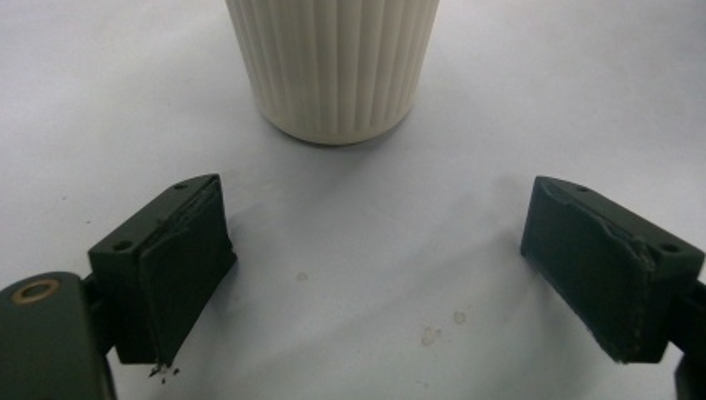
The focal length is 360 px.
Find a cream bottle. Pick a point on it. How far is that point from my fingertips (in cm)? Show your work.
Where the fingertips would meet: at (385, 206), depth ≈ 11.2 cm
Cream bottle: at (333, 69), depth ≈ 8.9 cm
Ahead = object depth - fingertip depth = 8.9 - 11.2 = -2.3 cm
Right of the fingertips ≈ -1.5 cm
Down from the fingertips ≈ -3.4 cm
Distance = sqrt(ahead^2 + right^2 + down^2) = sqrt((-2.3)^2 + (-1.5)^2 + (-3.4)^2) = 4.4 cm
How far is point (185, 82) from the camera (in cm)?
12.7
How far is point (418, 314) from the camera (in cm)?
9.4
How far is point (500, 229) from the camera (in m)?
0.11
